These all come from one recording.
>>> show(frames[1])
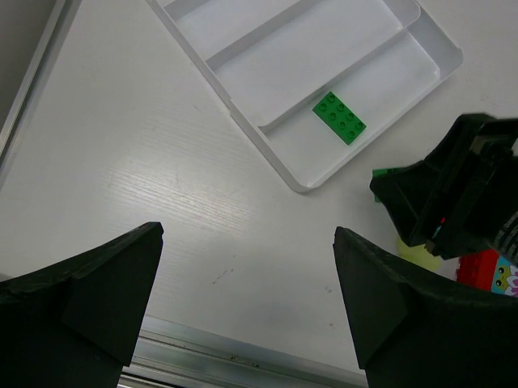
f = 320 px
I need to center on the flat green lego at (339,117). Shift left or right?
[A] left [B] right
[B] right
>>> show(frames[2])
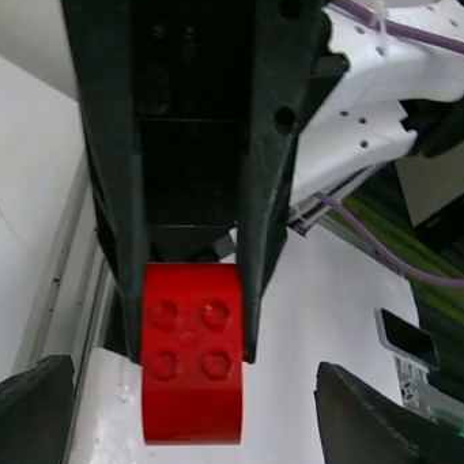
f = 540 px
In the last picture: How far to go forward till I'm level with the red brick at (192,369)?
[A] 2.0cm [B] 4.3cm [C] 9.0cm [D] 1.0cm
[D] 1.0cm
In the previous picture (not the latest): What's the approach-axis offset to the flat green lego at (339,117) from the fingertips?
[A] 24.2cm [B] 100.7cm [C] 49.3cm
[A] 24.2cm
